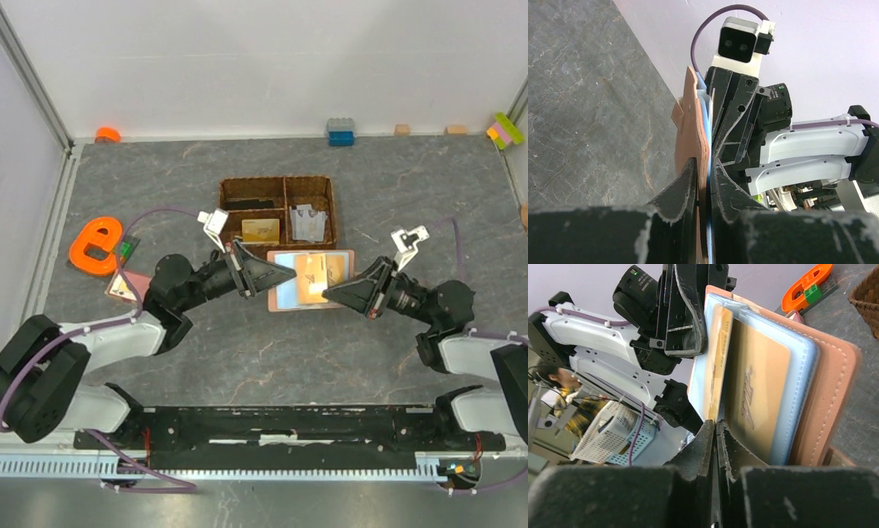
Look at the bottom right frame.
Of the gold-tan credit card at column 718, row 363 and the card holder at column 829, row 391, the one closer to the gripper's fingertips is the gold-tan credit card.
